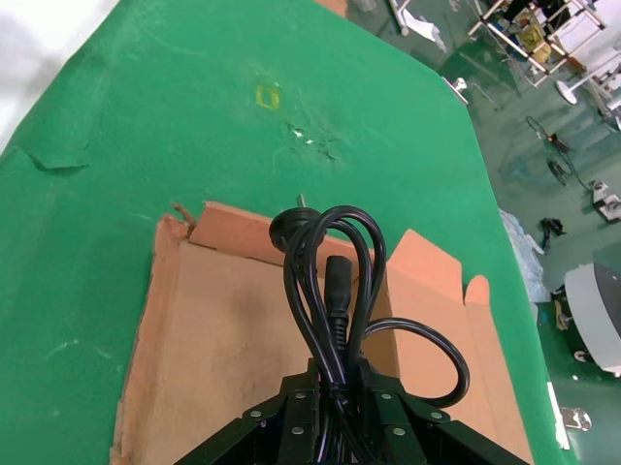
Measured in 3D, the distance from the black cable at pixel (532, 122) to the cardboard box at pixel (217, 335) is 4.134 m.
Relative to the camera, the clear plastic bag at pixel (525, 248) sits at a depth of 2.256 m.
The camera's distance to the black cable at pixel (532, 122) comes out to 3.618 m.
